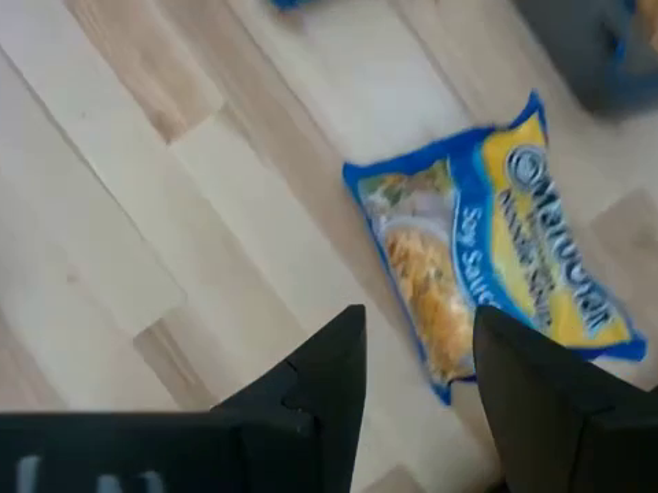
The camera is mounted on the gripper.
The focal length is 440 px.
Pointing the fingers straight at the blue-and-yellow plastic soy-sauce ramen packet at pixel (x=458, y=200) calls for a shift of 1.1 in right and 0.0 in up.
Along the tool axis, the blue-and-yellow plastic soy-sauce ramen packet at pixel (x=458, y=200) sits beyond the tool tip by 4.7 in.
